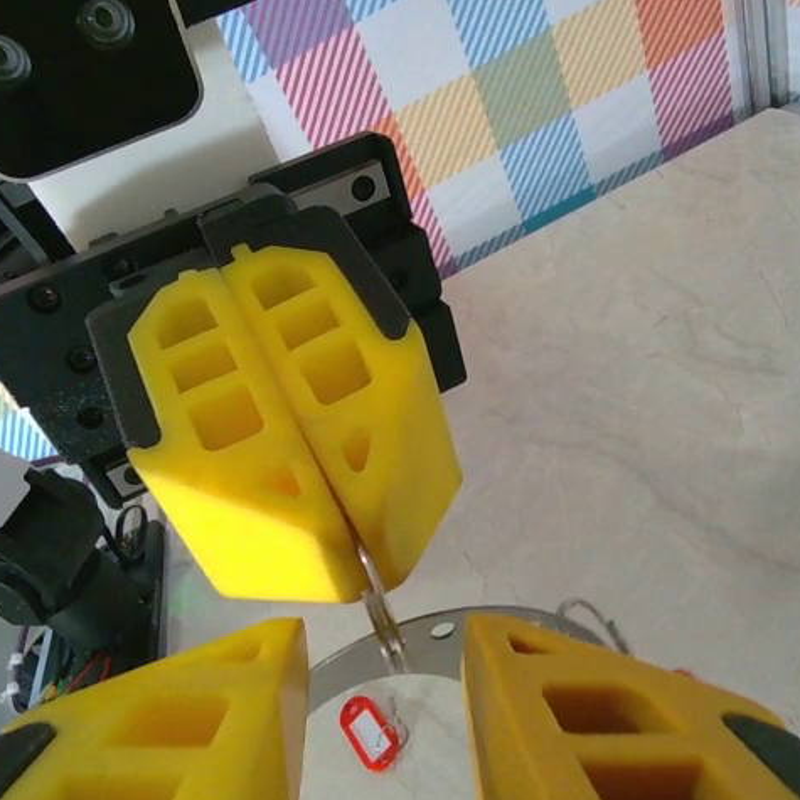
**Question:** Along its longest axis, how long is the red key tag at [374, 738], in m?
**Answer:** 0.044m

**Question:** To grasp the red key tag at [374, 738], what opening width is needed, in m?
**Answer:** 0.024m

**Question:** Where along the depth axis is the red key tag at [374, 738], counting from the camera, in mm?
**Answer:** 365mm

